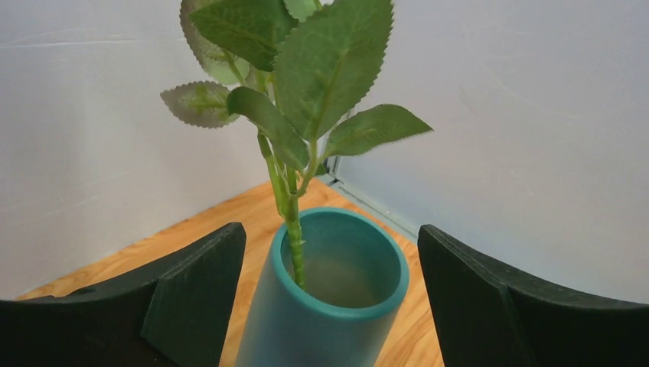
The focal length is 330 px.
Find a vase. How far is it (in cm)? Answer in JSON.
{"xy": [321, 326], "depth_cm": 13.7}
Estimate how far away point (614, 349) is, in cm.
4.8
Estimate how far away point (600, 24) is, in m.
0.356
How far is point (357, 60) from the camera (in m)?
0.094
